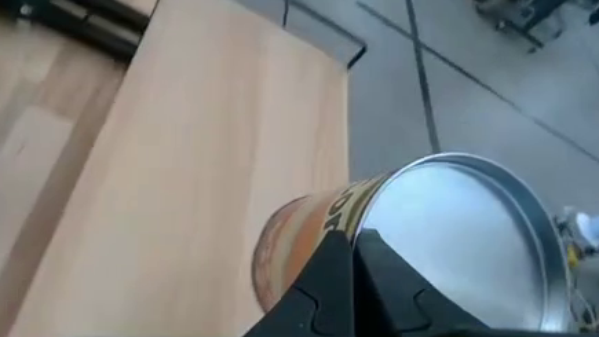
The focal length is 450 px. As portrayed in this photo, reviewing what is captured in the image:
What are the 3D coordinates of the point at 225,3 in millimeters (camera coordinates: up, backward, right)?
(154, -416, -69)

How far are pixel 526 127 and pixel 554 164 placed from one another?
354mm

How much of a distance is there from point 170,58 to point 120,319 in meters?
0.198

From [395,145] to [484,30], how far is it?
7.820 ft

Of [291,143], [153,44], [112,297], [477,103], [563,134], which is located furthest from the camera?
[563,134]

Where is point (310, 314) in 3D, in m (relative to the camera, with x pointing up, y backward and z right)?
(-0.021, -0.064, 0.002)

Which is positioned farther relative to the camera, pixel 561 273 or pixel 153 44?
pixel 153 44

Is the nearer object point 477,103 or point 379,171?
point 379,171

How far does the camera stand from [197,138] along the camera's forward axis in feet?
1.041

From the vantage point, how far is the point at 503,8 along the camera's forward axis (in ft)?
14.214

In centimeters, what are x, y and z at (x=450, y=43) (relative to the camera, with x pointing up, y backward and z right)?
(99.7, -356.3, 120.5)

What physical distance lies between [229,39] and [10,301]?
272 mm

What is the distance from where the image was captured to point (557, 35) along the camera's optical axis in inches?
195.33

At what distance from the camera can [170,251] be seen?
0.861 ft

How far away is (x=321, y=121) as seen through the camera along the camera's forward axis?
40.8 cm

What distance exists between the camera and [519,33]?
14.996 feet

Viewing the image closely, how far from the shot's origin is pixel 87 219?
0.245 meters

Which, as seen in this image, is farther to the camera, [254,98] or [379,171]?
[379,171]

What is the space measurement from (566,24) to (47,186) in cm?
562.0

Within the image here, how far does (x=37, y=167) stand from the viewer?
1.292ft

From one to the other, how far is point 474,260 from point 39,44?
487 mm

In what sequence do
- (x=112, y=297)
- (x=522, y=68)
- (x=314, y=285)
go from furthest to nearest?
(x=522, y=68), (x=112, y=297), (x=314, y=285)

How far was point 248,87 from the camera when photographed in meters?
0.376
